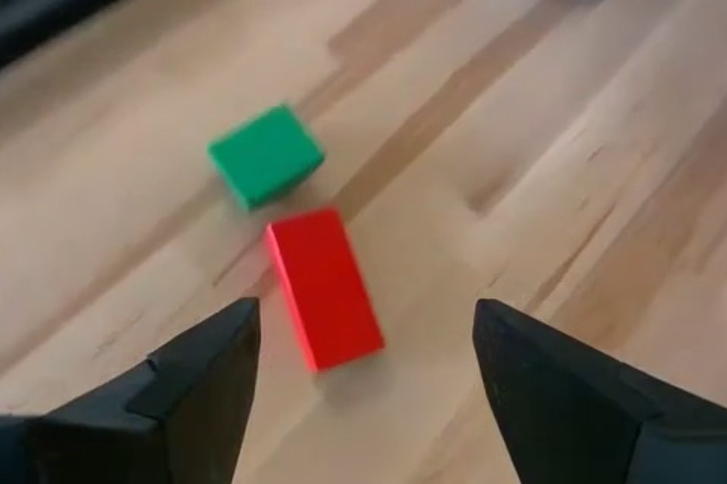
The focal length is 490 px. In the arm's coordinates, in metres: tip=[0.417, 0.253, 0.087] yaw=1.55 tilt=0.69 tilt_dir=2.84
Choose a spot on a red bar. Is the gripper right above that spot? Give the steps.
Red bar: pixel (324, 290)
Where the gripper would land: (310, 353)
Offset right in the picture: about 0.004 m
Offset up in the picture: about 0.024 m
Picture right, in the arm's axes = (cos(yaw), sin(yaw)) = (cos(1.55), sin(1.55)) = (0.021, 1.000)
Picture up, in the arm's axes = (-sin(yaw), cos(yaw)) = (-1.000, 0.021)
Move = offset right * picture right + offset up * picture up = 0.004 * (0.021, 1.000) + 0.024 * (-1.000, 0.021) = (-0.024, 0.005) m
New position = tip + move = (0.417, 0.253) + (-0.024, 0.005) = (0.393, 0.258) m
Distance to move = sqrt((-0.024)^2 + 0.005^2) = 0.025 m
Lined up (within 0.02 m)? 0.025 >= 0.02, so no
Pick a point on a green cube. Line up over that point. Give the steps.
Green cube: pixel (264, 155)
Where the gripper would land: (310, 353)
Offset right in the picture: about -0.022 m
Offset up in the picture: about 0.076 m
Picture right, in the arm's axes = (cos(yaw), sin(yaw)) = (cos(1.55), sin(1.55)) = (0.021, 1.000)
Picture up, in the arm's axes = (-sin(yaw), cos(yaw)) = (-1.000, 0.021)
Move = offset right * picture right + offset up * picture up = -0.022 * (0.021, 1.000) + 0.076 * (-1.000, 0.021) = (-0.076, -0.020) m
New position = tip + move = (0.417, 0.253) + (-0.076, -0.020) = (0.341, 0.233) m
Distance to move = sqrt((-0.076)^2 + (-0.020)^2) = 0.079 m
Lined up to begin with (within 0.02 m)? 0.079 >= 0.02, so no
